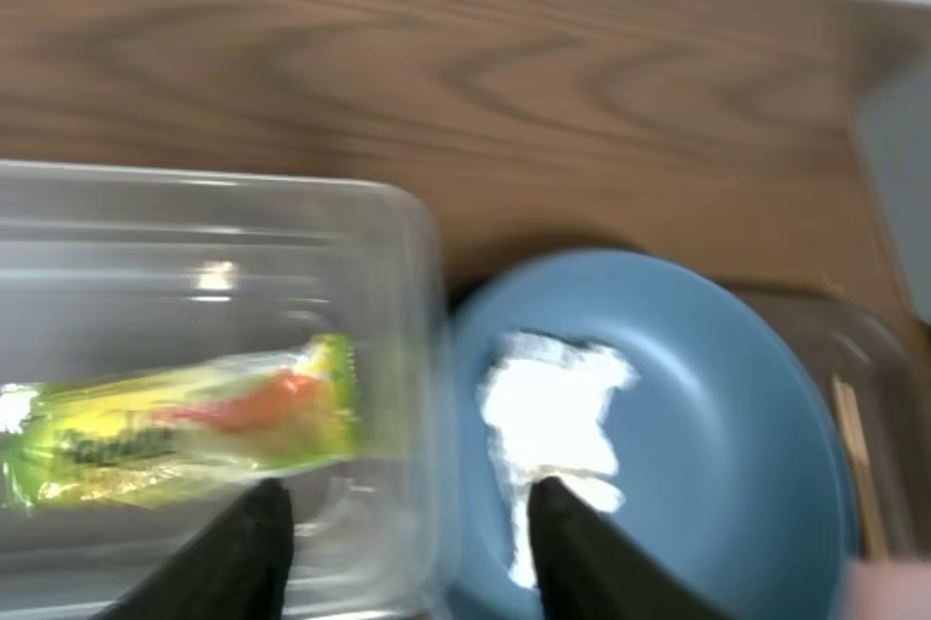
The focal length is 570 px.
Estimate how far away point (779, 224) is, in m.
0.358
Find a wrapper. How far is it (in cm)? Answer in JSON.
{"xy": [145, 439], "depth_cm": 21.1}
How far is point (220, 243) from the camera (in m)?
0.276
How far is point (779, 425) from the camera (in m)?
0.269
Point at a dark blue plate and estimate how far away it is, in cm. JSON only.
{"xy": [732, 481], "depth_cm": 28.0}
